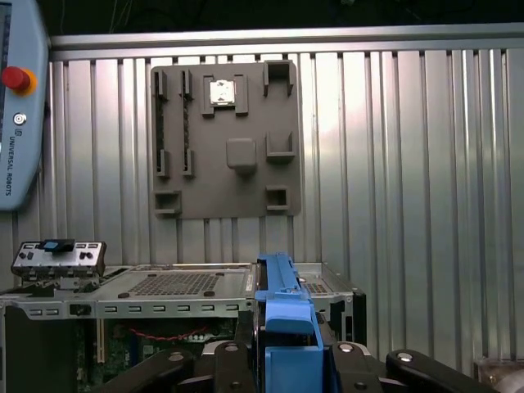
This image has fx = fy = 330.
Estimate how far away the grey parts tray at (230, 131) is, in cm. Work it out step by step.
Physical size: about 21.6 cm
Edge pixels: (223, 64), (228, 217)
Size in the image = sqrt((228 - 223)^2 + (217 - 64)^2) = 153 px
Depth = focal length * physical size / size in the image = 330 * 21.6 / 153 = 46.6 cm
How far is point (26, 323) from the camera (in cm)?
34.6
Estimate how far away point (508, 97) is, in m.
0.471
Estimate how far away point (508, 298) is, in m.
0.466
